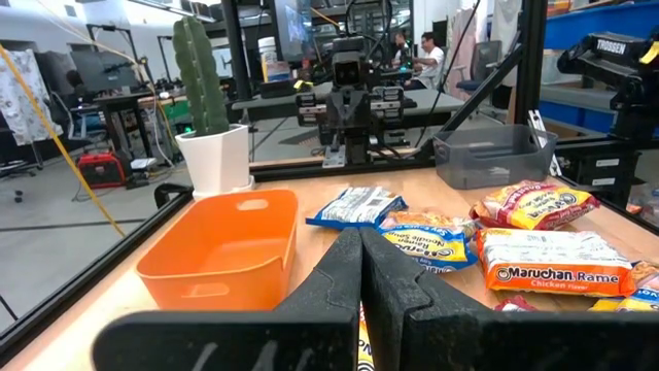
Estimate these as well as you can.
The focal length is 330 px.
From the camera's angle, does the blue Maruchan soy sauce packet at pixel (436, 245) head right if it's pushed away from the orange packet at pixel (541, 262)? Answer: no
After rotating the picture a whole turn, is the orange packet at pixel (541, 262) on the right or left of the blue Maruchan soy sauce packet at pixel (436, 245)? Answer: right
